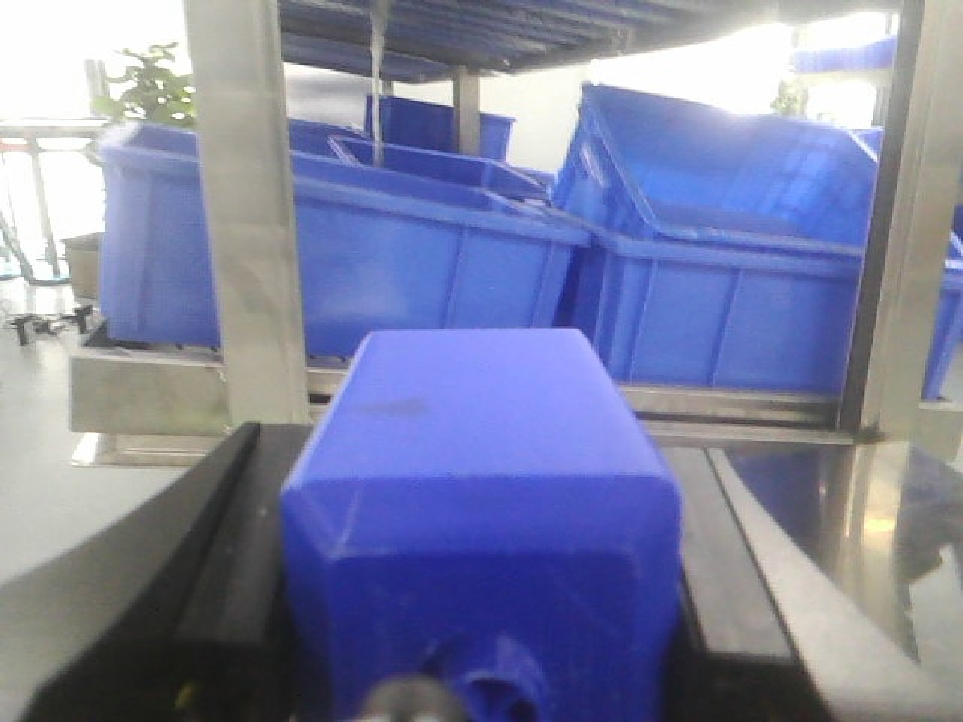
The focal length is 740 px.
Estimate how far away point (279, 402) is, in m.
0.613
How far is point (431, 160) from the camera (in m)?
1.328
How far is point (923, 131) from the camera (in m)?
0.696
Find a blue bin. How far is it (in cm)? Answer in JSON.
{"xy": [479, 518], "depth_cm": 7.4}
